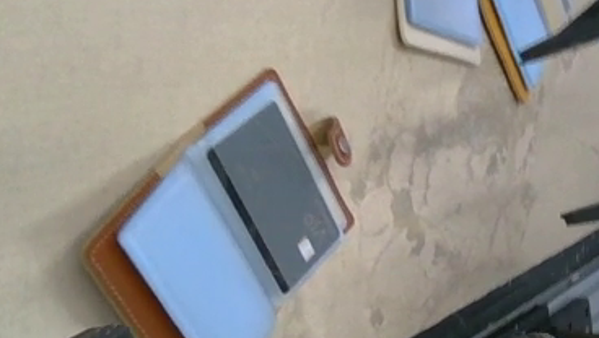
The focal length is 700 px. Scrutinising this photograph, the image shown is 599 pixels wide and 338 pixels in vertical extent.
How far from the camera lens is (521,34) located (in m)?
0.58

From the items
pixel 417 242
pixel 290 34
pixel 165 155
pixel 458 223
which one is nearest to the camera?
pixel 165 155

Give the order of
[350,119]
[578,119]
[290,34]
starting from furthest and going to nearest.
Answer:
[578,119]
[350,119]
[290,34]

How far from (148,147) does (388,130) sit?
0.18 metres

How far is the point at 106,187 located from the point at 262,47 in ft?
0.39

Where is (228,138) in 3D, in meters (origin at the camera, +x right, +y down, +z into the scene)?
(-0.033, -0.014, 0.341)

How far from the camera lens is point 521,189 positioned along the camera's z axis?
0.58 m

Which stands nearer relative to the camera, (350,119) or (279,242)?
(279,242)

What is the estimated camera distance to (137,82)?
1.053 ft

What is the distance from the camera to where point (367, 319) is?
0.42 m

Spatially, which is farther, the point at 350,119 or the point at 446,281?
the point at 446,281

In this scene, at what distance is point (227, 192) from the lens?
33.8 centimetres

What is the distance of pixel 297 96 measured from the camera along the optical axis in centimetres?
39.3

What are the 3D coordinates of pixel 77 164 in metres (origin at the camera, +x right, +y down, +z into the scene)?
(-0.091, -0.001, 0.297)

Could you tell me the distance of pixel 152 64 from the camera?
328mm

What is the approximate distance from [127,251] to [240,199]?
3.09 inches

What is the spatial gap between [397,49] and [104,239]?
0.850ft

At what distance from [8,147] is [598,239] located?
604 mm

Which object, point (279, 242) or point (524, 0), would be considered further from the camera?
point (524, 0)

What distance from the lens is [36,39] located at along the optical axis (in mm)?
289

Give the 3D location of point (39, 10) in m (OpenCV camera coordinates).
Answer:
(-0.102, -0.062, 0.292)

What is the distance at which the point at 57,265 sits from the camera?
0.29 meters

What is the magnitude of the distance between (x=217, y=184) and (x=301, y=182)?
56mm
